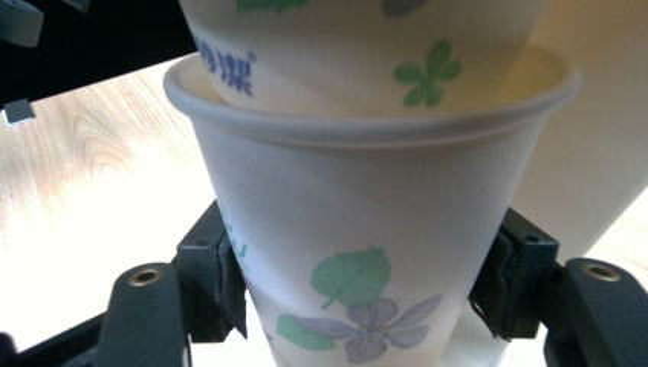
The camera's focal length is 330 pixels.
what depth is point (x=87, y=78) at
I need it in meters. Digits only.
0.412
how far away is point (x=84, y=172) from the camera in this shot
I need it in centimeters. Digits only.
26.2
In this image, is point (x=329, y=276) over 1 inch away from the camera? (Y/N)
Y
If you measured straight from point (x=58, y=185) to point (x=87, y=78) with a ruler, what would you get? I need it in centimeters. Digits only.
22.9
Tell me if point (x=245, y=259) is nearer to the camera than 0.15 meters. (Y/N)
Y
